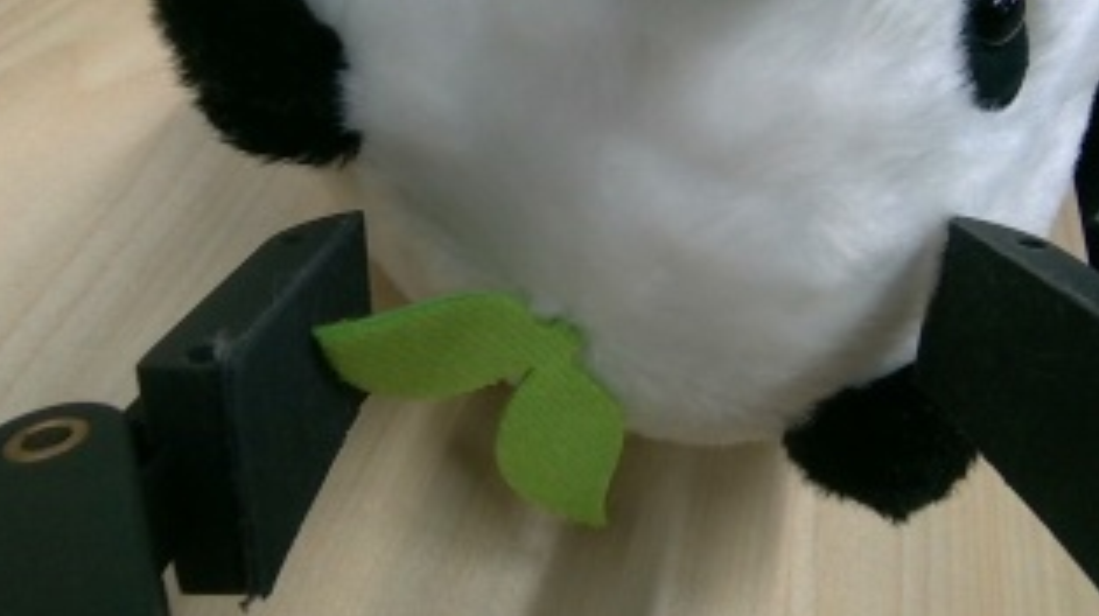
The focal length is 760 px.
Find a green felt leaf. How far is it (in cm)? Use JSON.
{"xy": [561, 425], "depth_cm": 8.6}
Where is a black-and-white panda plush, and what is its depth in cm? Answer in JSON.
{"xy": [680, 33], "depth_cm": 7.1}
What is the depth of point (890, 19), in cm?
8.4
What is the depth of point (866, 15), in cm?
8.3
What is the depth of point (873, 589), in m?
0.143
